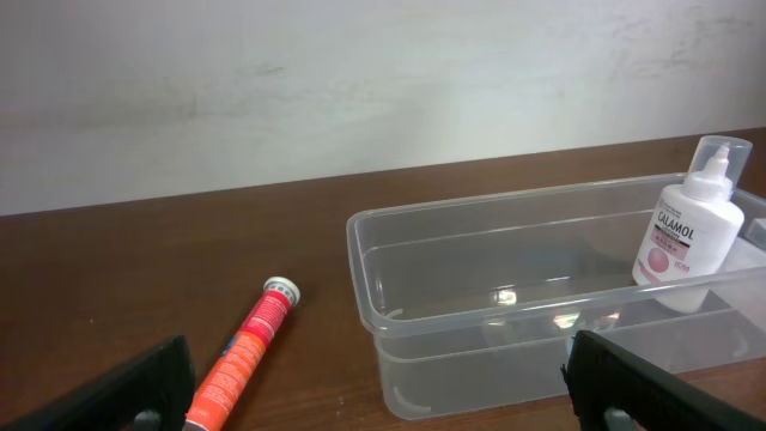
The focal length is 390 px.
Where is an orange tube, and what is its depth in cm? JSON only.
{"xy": [217, 395], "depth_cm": 25.9}
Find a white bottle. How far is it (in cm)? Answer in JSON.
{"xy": [695, 223], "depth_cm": 30.1}
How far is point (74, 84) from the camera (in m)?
0.518
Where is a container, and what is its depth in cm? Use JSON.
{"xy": [491, 273], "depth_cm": 36.1}
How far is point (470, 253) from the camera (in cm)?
34.6
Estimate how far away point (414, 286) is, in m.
0.354
